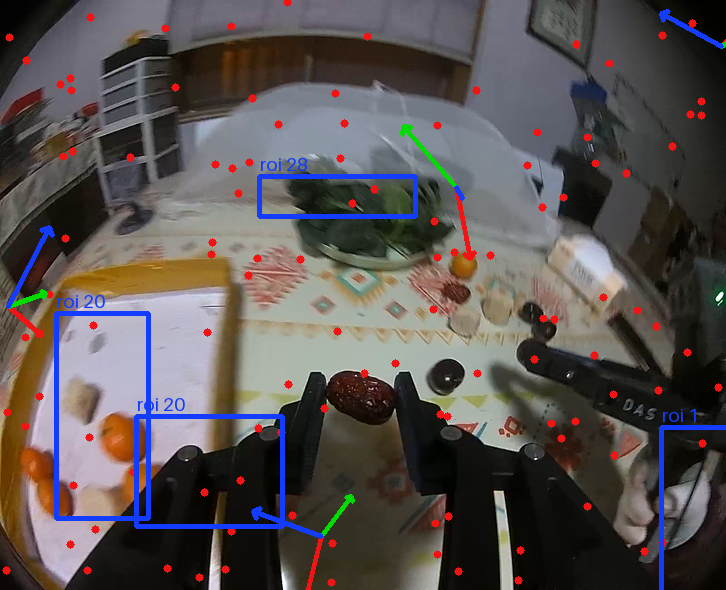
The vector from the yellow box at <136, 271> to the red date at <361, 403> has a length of twenty-six centimetres.
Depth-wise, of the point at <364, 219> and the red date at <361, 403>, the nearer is the red date at <361, 403>.
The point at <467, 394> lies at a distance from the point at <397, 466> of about nine centimetres.
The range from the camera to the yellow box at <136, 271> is twenty-one centimetres.
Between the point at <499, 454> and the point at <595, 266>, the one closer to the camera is the point at <499, 454>.
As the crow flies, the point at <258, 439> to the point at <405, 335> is twenty centimetres.
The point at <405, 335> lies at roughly twenty-five centimetres from the camera.
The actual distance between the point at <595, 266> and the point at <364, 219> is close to thirty-eight centimetres.
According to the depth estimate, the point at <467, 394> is twenty-two centimetres from the camera.
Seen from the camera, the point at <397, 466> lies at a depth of seventeen centimetres.
